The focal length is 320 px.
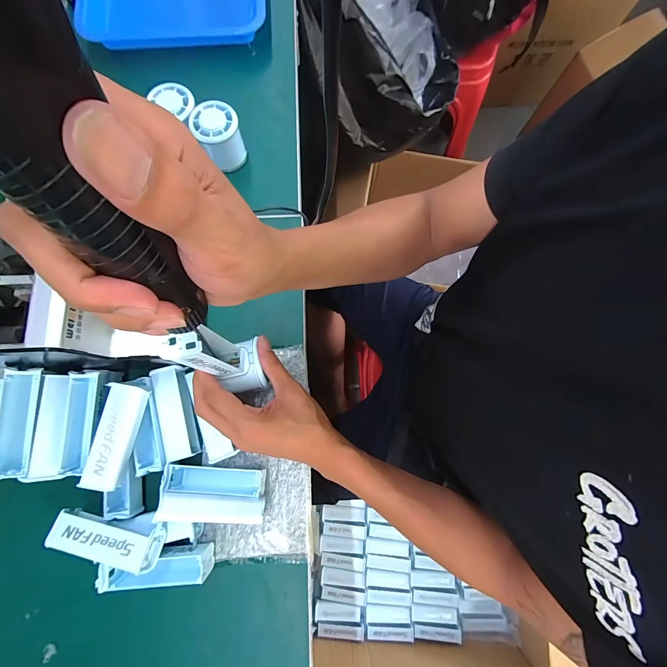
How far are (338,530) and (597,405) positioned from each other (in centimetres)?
71.8

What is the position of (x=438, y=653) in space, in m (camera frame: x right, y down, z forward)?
(0.221, 0.677, 0.673)

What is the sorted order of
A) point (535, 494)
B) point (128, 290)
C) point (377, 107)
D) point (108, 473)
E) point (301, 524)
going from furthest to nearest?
point (377, 107) > point (301, 524) > point (108, 473) > point (535, 494) > point (128, 290)

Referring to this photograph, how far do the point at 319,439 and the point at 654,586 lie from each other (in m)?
0.236

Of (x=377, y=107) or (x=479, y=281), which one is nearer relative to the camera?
(x=479, y=281)

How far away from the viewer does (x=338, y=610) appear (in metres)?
0.717

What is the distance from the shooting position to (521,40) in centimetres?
109.8

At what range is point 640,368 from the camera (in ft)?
0.542

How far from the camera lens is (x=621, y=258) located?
7.03 inches

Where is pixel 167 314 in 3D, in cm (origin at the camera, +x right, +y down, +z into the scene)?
(-7.6, -0.9, 14.7)

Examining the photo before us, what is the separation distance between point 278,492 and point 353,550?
51.7cm

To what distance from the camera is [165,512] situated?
0.984 feet

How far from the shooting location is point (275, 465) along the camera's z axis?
0.363m

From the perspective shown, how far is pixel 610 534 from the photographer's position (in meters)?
0.179

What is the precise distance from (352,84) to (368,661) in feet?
3.809

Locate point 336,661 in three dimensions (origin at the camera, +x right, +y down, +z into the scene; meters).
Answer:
(0.006, 0.670, 0.650)

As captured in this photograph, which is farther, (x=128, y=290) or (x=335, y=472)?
(x=335, y=472)

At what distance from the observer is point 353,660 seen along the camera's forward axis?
658 mm

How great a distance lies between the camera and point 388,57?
0.595 m

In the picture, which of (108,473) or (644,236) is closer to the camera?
(644,236)

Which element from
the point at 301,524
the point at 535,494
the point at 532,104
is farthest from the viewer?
the point at 532,104

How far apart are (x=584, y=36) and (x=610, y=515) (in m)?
1.629

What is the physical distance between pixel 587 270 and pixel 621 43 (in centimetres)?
113.5
